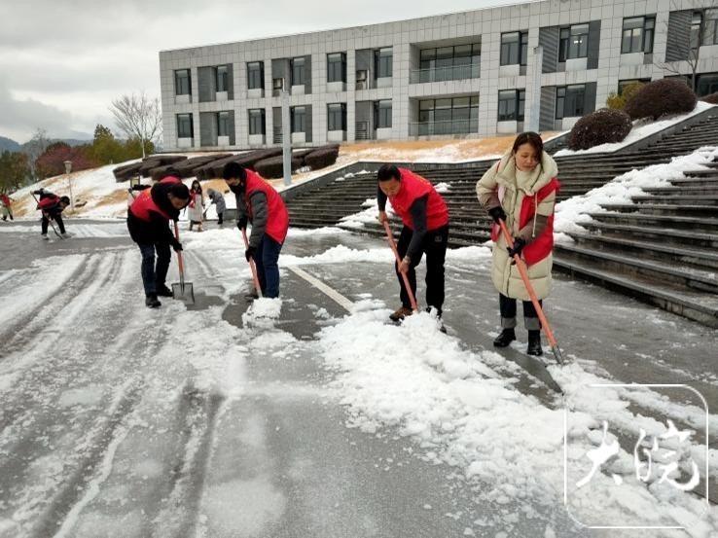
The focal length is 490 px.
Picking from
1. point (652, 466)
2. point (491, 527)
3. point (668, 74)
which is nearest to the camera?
point (491, 527)

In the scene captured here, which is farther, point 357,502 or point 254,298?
point 254,298

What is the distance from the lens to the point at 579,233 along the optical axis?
8.59 meters

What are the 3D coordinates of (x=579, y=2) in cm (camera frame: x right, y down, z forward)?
(1311, -1585, 2931)

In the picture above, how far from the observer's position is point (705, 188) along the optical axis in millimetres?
8750

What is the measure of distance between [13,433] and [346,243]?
917 centimetres

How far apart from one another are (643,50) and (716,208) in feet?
85.4

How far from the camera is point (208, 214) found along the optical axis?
22.5 meters

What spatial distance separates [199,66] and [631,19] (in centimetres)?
3076

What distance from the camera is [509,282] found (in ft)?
12.8

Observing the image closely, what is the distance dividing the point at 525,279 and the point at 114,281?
20.1ft

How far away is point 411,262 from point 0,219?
31.8 m

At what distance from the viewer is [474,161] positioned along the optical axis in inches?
731

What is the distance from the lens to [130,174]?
33.9 metres

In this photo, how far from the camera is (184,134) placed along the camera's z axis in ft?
136

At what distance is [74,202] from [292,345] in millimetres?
33016

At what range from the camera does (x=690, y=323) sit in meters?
4.77

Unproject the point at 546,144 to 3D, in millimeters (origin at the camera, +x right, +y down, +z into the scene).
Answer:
(7416, -4931, 19516)

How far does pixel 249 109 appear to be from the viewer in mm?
38812

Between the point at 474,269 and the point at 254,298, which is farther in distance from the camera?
the point at 474,269

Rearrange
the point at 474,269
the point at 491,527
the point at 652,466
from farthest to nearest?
1. the point at 474,269
2. the point at 652,466
3. the point at 491,527

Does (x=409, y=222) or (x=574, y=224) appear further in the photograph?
(x=574, y=224)

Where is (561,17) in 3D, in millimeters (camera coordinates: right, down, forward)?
(12251, -15219, 29766)
